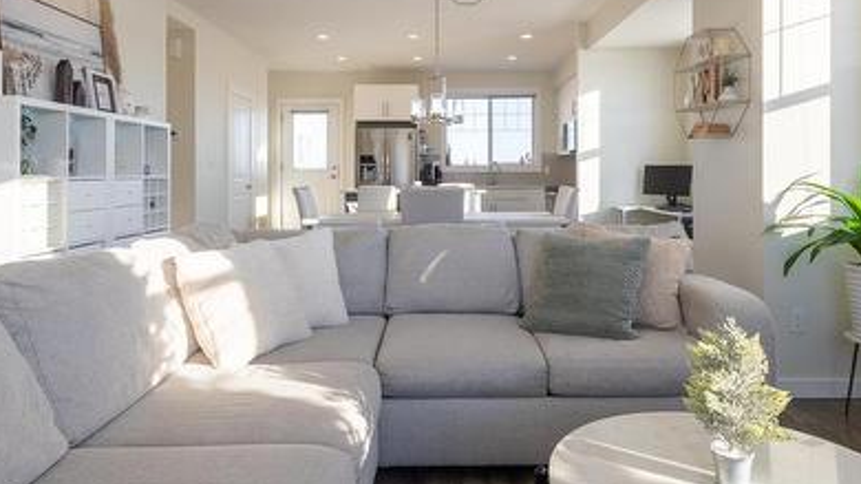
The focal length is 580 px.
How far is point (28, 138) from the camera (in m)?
3.020
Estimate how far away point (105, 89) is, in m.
3.764
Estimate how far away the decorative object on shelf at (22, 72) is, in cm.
317.7
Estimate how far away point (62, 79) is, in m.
3.408
